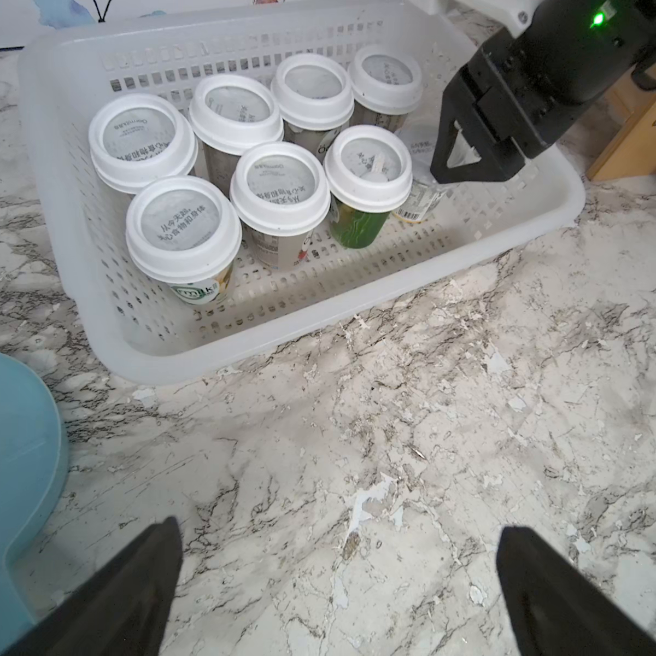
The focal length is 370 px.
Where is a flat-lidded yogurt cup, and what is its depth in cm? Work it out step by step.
Pixel: (181, 220)
Edges: (135, 198), (232, 266)
Apparent size = sqrt((232 - 135)^2 + (266 - 198)^2) = 118 px
True size: about 7.2 cm
Depth = focal length * true size / apparent size = 370 * 7.2 / 118 = 22.6 cm
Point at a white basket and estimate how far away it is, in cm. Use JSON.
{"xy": [130, 60], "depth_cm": 28.1}
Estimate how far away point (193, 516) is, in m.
0.249
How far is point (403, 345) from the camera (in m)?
0.325
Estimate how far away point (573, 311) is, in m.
0.371
